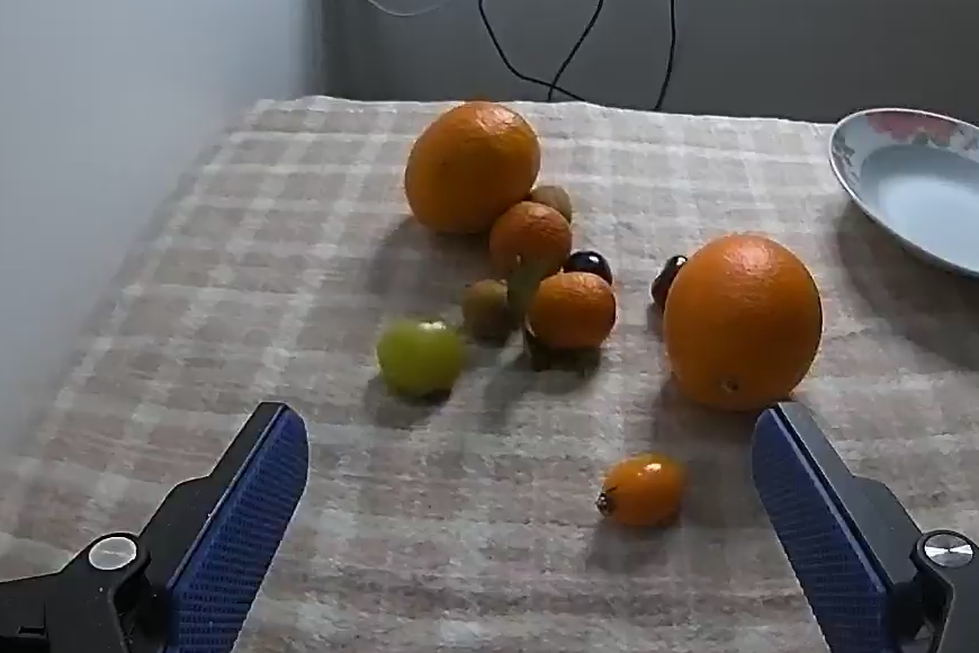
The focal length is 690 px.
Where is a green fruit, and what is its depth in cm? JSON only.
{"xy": [415, 354], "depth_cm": 27.0}
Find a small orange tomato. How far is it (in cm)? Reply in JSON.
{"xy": [640, 491], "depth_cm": 22.0}
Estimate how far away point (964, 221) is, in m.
0.369
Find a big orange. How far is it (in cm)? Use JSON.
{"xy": [741, 319], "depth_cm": 24.3}
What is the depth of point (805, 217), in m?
0.381
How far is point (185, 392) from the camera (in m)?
0.269
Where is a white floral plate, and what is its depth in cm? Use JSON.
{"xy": [952, 191], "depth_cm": 39.1}
